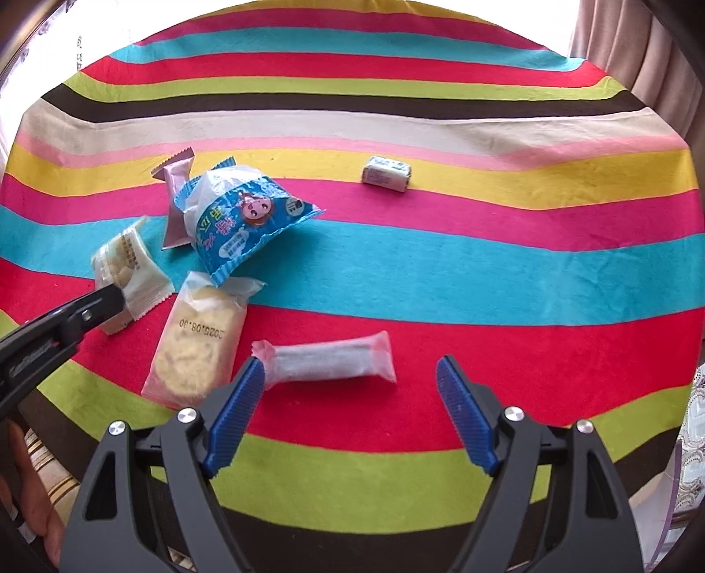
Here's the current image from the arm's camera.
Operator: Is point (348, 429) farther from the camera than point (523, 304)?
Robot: No.
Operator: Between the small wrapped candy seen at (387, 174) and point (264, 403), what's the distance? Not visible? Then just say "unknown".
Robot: About 16.9 centimeters.
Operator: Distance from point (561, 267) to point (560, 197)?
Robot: About 7.4 centimeters.
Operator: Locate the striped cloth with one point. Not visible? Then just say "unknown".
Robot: (441, 282)
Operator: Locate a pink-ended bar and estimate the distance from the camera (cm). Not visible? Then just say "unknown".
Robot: (326, 359), 12.1 centimeters
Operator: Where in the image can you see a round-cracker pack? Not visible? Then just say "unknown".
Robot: (196, 344)
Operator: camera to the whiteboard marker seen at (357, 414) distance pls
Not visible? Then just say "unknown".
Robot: unknown
